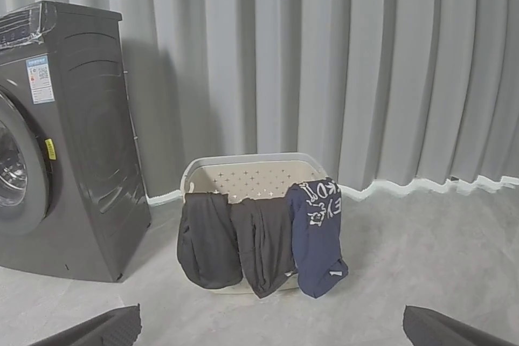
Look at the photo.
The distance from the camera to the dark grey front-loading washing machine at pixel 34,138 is 56.9 cm.
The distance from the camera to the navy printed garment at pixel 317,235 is 64.1 cm.
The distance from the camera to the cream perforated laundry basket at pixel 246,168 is 89.2 cm.
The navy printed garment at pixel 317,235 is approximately 12.3 cm in width.
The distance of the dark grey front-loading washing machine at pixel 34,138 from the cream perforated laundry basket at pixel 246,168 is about 60.5 cm.
